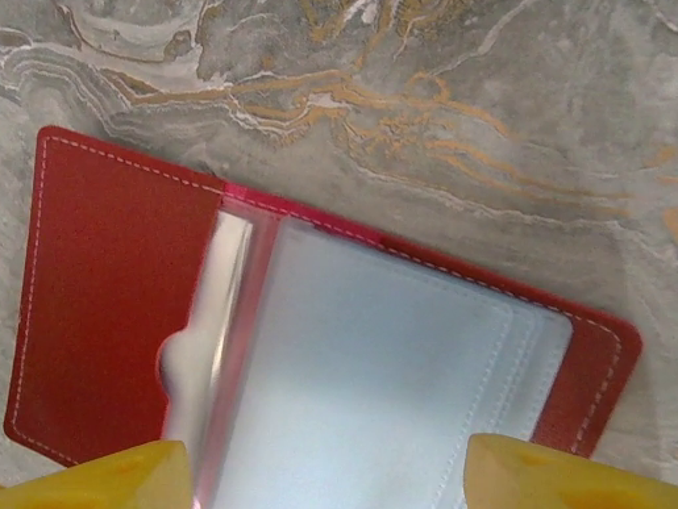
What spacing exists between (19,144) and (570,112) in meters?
0.163

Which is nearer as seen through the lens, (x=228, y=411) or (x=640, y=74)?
(x=640, y=74)

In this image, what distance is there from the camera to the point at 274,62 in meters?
0.129

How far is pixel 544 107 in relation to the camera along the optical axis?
0.356ft

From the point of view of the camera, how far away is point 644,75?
102 millimetres

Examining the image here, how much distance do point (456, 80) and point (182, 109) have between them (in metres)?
0.073

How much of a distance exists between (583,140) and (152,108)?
111mm

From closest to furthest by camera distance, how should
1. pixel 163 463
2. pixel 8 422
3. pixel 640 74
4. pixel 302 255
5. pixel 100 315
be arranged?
pixel 163 463
pixel 640 74
pixel 302 255
pixel 100 315
pixel 8 422

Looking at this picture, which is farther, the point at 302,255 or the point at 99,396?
the point at 99,396

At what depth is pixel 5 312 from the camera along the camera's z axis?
176 millimetres

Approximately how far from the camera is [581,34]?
0.105 m

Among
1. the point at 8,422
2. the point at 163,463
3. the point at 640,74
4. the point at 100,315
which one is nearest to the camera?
the point at 163,463

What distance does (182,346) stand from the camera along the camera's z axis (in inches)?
5.52

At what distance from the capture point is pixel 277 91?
130 millimetres

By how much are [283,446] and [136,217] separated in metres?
0.073

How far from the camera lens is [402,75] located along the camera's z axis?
11.8 centimetres

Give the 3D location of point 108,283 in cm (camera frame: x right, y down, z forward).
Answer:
(-6.6, 0.8, 14.5)

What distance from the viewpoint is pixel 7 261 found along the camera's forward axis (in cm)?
17.3

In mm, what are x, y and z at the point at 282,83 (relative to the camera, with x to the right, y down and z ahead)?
(-14, -43, 129)

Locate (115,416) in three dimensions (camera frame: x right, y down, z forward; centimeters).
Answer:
(-6.8, 4.9, 15.2)

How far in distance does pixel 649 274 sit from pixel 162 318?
0.387 feet

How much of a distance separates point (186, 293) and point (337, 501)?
0.217ft

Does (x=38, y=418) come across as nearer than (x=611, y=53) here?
No
